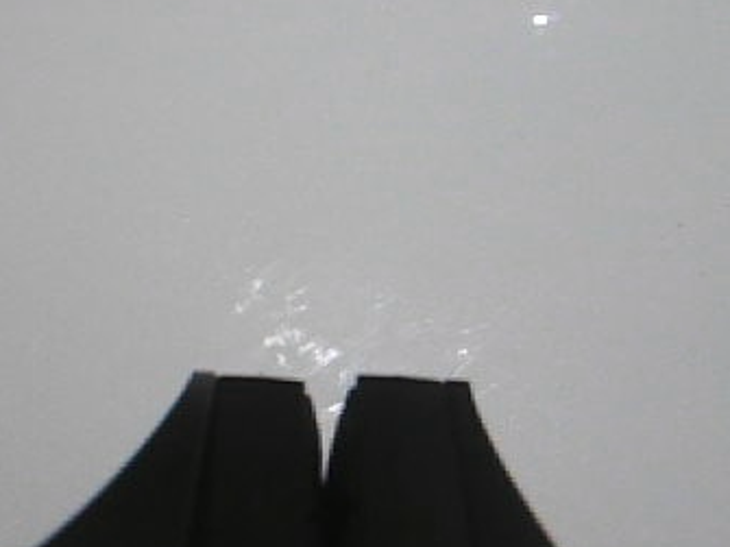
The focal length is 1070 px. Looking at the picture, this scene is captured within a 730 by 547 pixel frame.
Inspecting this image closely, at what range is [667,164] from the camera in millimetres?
516

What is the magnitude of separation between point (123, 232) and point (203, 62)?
13.6 cm

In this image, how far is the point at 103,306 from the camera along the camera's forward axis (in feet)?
1.67

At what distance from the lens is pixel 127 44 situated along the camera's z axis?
2.121 ft

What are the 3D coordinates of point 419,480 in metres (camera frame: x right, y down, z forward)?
(0.005, 0.018, 0.096)

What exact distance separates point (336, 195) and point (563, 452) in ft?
0.59

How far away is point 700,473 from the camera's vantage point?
1.347 ft

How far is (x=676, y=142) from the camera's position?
52.5cm

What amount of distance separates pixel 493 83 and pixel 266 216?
0.478 feet

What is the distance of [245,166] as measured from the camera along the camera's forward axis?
558mm

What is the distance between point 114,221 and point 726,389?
0.994ft

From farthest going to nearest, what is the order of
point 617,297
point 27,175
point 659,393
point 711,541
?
1. point 27,175
2. point 617,297
3. point 659,393
4. point 711,541

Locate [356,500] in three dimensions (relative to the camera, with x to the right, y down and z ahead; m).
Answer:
(-0.001, 0.019, 0.093)

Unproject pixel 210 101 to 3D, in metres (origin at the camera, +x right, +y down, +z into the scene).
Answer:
(-0.088, -0.098, 0.599)

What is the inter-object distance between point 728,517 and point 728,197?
6.36 inches

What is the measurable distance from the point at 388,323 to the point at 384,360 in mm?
20

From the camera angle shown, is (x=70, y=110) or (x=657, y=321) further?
(x=70, y=110)

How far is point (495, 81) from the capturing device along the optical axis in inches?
22.61

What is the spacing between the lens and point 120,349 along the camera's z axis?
1.605 ft

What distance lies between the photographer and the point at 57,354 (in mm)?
493

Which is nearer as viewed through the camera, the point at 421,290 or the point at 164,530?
the point at 164,530

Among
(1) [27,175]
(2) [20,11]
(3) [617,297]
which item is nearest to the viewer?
(3) [617,297]

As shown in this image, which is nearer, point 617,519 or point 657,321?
point 617,519
